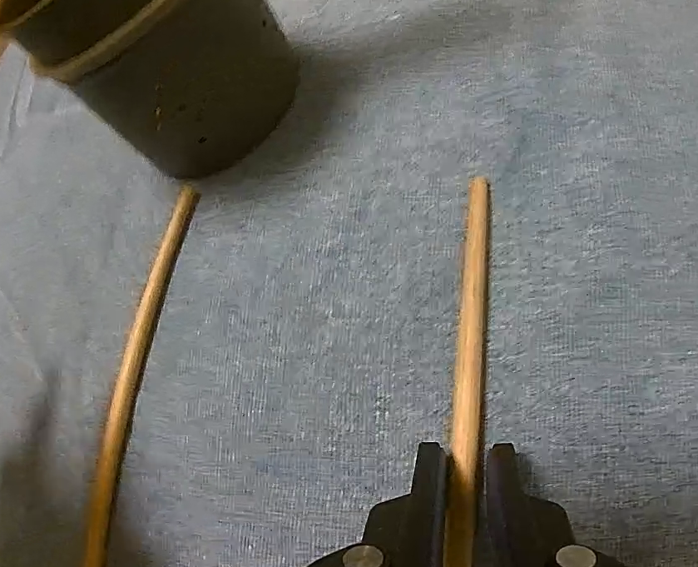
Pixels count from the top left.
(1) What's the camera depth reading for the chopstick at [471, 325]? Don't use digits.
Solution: Five inches.
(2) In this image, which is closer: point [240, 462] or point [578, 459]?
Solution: Point [578, 459].
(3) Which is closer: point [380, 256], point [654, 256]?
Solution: Point [654, 256].
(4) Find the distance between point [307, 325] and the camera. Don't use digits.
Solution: Six inches.
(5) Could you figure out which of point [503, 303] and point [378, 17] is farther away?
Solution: Point [378, 17].
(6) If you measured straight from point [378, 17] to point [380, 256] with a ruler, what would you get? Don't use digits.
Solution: Four inches.
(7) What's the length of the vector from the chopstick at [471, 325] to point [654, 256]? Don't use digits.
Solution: Two inches.
